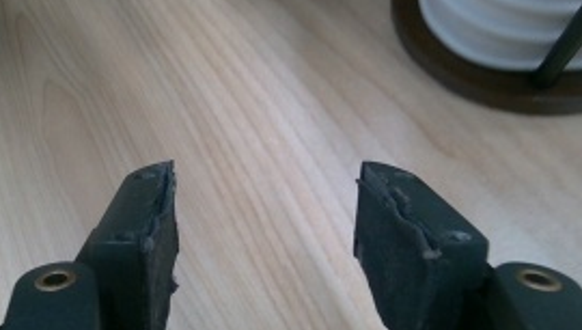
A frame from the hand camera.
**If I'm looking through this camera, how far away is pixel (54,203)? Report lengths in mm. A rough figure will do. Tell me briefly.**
199 millimeters from the camera.

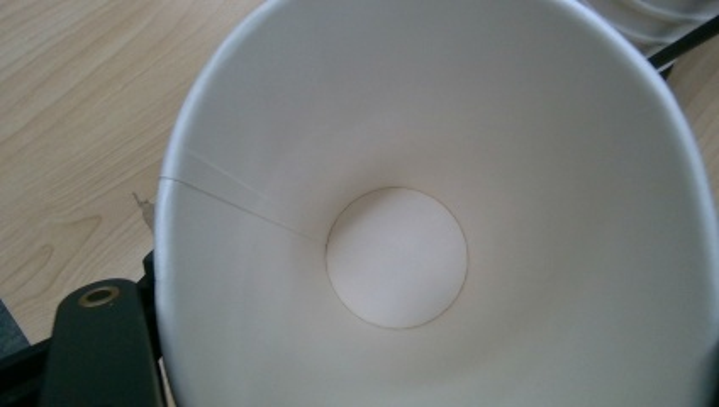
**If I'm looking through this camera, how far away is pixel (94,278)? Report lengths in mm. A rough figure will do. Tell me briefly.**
175 millimeters from the camera.

